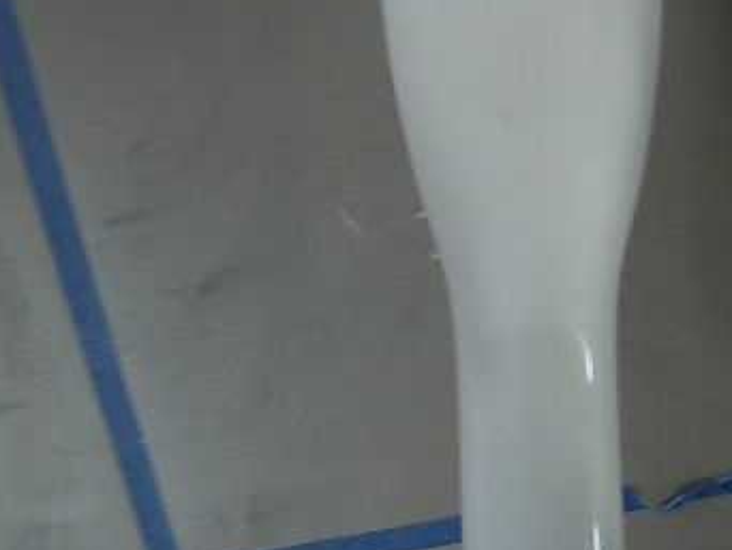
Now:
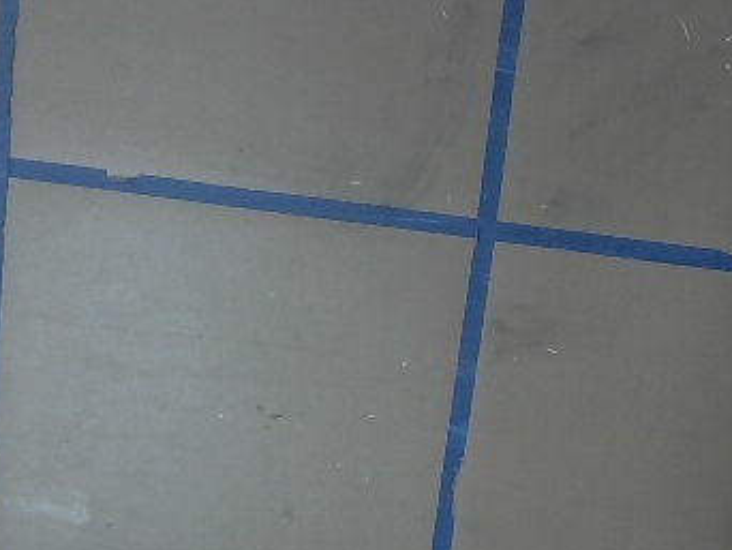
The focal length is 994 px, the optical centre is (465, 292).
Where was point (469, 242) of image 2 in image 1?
out of view
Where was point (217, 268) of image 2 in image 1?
out of view
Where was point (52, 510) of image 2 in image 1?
out of view
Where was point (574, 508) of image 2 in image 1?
out of view
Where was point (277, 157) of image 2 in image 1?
out of view
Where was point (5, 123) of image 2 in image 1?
out of view
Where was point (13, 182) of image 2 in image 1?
out of view
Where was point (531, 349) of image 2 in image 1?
out of view
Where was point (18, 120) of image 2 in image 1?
out of view
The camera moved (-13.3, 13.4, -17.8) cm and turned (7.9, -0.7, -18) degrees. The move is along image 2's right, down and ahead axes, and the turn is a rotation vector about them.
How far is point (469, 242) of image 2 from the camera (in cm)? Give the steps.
In image 1: out of view, so can't triangulate
Depth by eye ≈ 48.9 cm
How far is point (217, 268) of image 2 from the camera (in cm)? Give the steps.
In image 1: out of view, so can't triangulate
Depth by eye ≈ 49.6 cm
